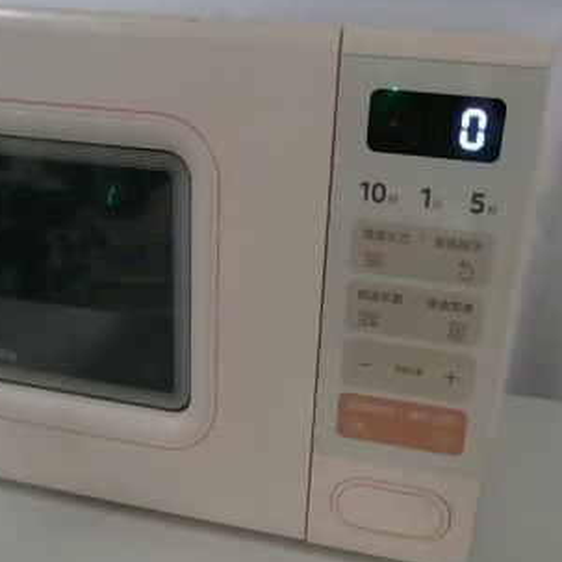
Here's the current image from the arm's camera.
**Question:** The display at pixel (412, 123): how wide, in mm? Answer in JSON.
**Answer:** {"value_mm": 23}

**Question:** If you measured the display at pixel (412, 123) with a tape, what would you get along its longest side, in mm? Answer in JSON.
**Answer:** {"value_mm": 52}

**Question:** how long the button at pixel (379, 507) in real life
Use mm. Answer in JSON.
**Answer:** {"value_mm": 56}

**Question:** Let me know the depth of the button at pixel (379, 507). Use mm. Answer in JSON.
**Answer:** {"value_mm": 354}

